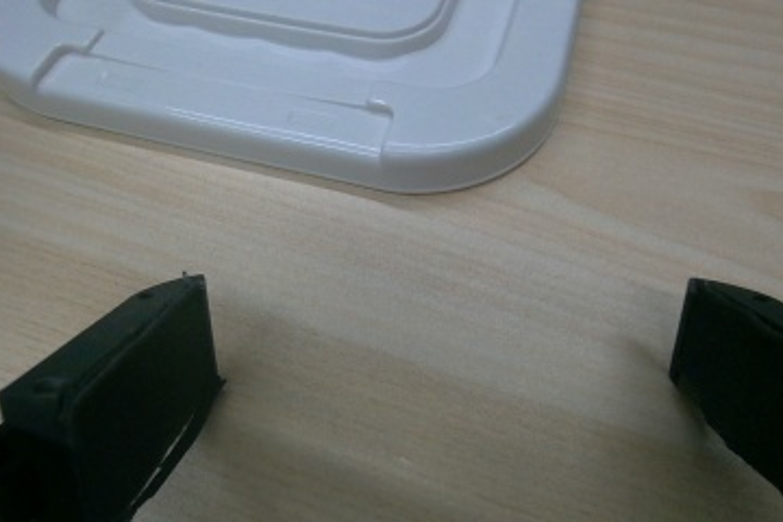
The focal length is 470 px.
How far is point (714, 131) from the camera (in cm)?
12.6
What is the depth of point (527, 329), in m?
0.101
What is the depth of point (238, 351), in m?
0.100
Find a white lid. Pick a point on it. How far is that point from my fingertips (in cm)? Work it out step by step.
Where the fingertips would meet: at (436, 288), depth ≈ 11.2 cm
White lid: at (388, 94), depth ≈ 11.6 cm
Forward = object depth − fingertip depth = 11.6 − 11.2 = 0.4 cm
Right of the fingertips ≈ -1.2 cm
Down from the fingertips ≈ -4.7 cm
Straight-line distance = √(forward² + right² + down²) = √(0.4² + (-1.2)² + (-4.7)²) = 4.9 cm
